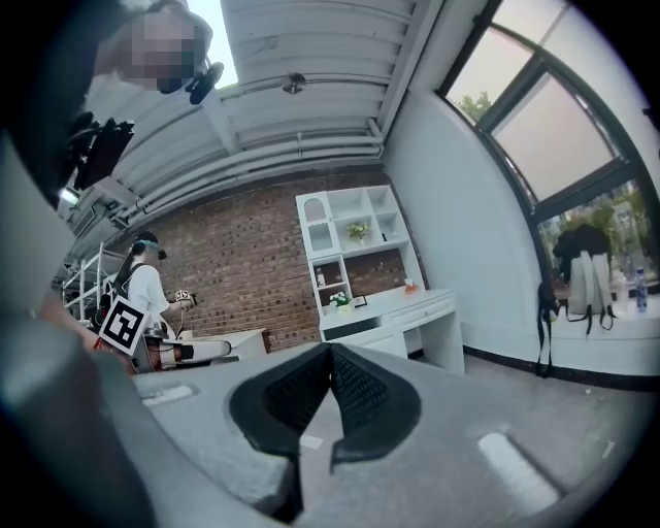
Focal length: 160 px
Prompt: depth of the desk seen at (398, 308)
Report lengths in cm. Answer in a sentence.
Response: Relative to the camera, the desk seen at (398, 308) sits at a depth of 94 centimeters.

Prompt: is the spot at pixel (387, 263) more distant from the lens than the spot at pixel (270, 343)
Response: yes

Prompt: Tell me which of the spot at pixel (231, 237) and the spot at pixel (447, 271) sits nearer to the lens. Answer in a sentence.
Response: Between the spot at pixel (231, 237) and the spot at pixel (447, 271), the lens is nearest to the spot at pixel (447, 271).

